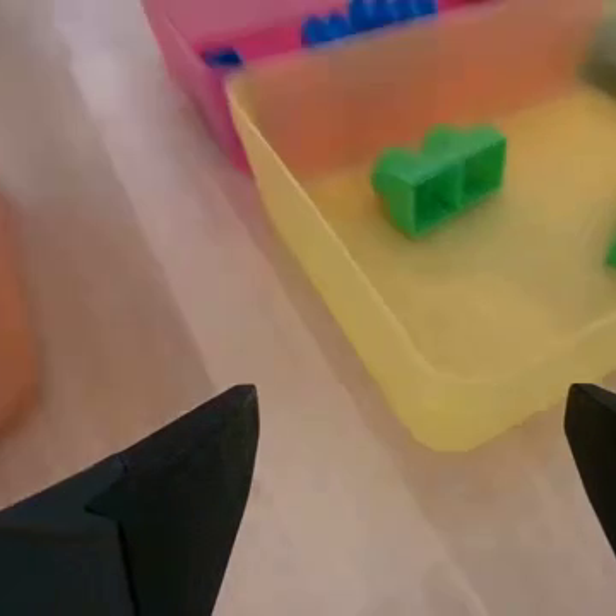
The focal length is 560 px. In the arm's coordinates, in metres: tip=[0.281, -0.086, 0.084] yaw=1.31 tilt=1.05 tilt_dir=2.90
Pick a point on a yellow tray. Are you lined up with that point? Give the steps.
Yellow tray: at (486, 313)
Going straight down, the gripper lands at: (396, 552)
Error right in the image ≈ 0.044 m
Error up in the image ≈ 0.101 m
Image right, in the arm's axes = (cos(yaw), sin(yaw)) = (cos(1.31), sin(1.31)) = (0.258, 0.966)
Image up, in the arm's axes = (-sin(yaw), cos(yaw)) = (-0.966, 0.258)
Move = error right × image right + error up × image up = 0.044 × (0.258, 0.966) + 0.101 × (-0.966, 0.258) = (-0.086, 0.069) m
New position = tip + move = (0.281, -0.086) + (-0.086, 0.069) = (0.195, -0.017) m
Distance to move = √((-0.086)² + 0.069²) = 0.110 m
Lined up (within 0.02 m)? 0.110 ≥ 0.02, so no
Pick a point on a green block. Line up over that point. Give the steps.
Green block: at (433, 182)
Going straight down, the gripper lands at: (396, 552)
Error right in the image ≈ 0.023 m
Error up in the image ≈ 0.165 m
Image right, in the arm's axes = (cos(yaw), sin(yaw)) = (cos(1.31), sin(1.31)) = (0.258, 0.966)
Image up, in the arm's axes = (-sin(yaw), cos(yaw)) = (-0.966, 0.258)
Move = error right × image right + error up × image up = 0.023 × (0.258, 0.966) + 0.165 × (-0.966, 0.258) = (-0.153, 0.065) m
New position = tip + move = (0.281, -0.086) + (-0.153, 0.065) = (0.128, -0.021) m
Distance to move = √((-0.153)² + 0.065²) = 0.166 m
Lined up already (within 0.02 m)? 0.166 ≥ 0.02, so no
